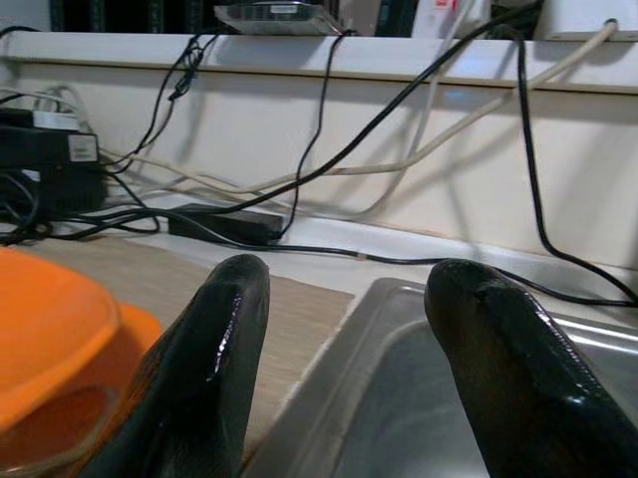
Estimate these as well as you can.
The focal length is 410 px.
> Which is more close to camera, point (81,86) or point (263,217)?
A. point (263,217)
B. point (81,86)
A.
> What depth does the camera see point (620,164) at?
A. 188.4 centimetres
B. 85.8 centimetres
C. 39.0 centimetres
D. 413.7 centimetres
C.
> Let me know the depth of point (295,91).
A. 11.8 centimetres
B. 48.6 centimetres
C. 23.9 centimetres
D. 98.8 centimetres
B.
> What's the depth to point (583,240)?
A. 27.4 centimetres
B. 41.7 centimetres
B.
